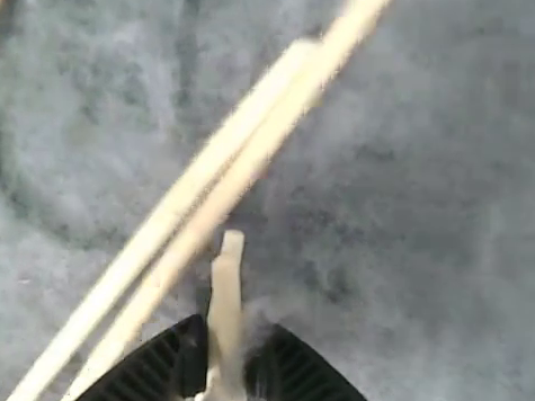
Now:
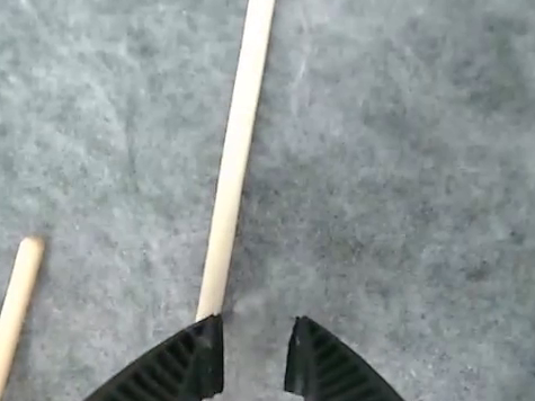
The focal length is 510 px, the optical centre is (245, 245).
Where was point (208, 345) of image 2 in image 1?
on the gripper
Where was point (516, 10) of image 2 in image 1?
out of view
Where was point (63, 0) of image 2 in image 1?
out of view
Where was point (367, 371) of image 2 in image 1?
on the gripper
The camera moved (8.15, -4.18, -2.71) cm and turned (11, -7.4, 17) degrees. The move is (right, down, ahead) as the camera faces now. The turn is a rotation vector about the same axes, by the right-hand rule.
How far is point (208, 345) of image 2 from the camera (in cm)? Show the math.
Same point in image 1: it moves with the camera, so can't triangulate
Depth by eye ≈ 11.3 cm
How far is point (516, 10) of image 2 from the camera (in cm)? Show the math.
Same point in image 1: out of view, so can't triangulate
Depth by eye ≈ 11.0 cm
